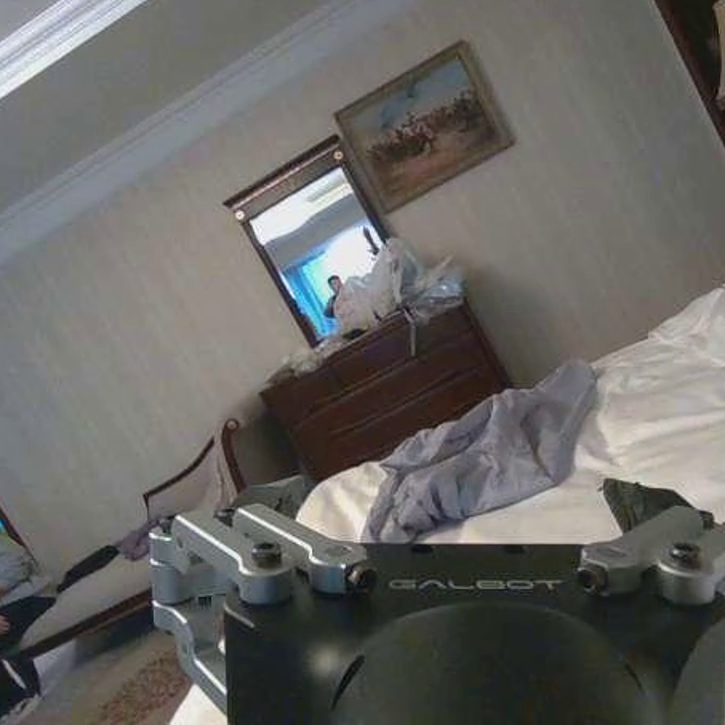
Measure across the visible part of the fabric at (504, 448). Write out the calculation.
True size ~ 47.1 cm
Edge pixels: (372, 507), (587, 412)
Apparent size = sqrt((587 - 372)**2 + (507 - 412)**2) = 235 px
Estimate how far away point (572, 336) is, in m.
3.58
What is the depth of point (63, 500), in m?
4.00
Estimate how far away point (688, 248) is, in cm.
344.7
